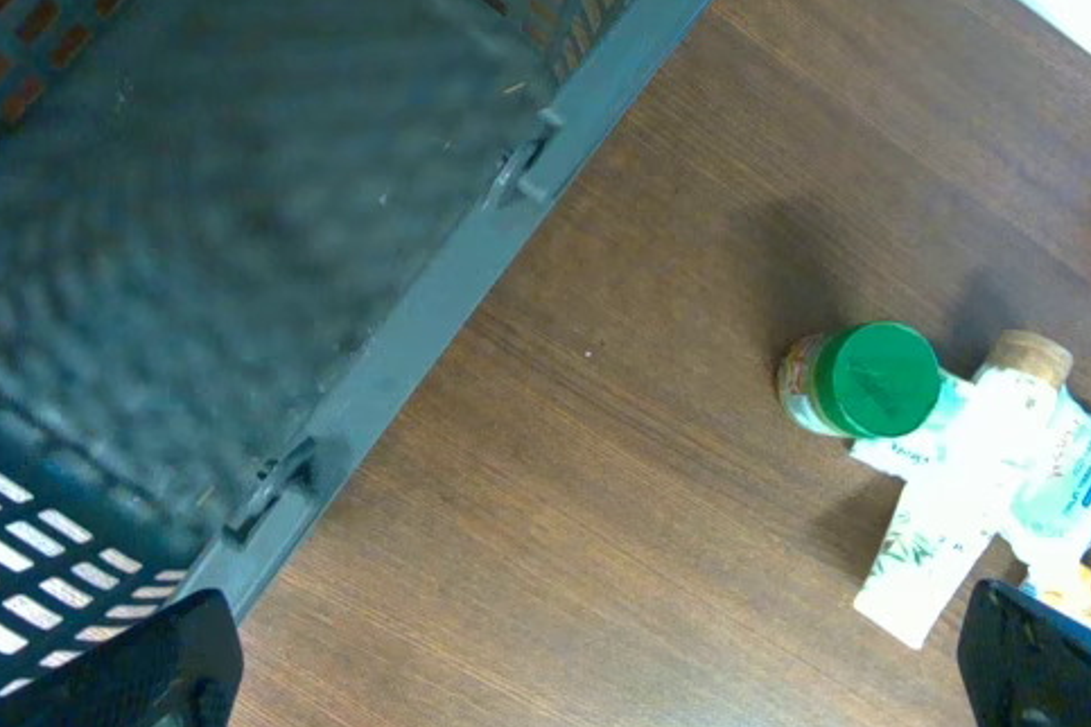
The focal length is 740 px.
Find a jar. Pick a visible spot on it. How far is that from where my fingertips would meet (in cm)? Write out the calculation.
Where the fingertips would meet: at (598, 626), depth ≈ 9.5 cm
Jar: at (861, 378), depth ≈ 40.6 cm
Ahead = object depth - fingertip depth = 40.6 - 9.5 = 31.1 cm
Right of the fingertips ≈ 14.2 cm
Down from the fingertips ≈ -2.8 cm
Total distance = √(ahead² + right² + down²) = √(31.1² + 14.2² + (-2.8)²) = 34.3 cm
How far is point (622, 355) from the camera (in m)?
0.469
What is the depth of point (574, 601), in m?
0.457
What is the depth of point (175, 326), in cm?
40.2
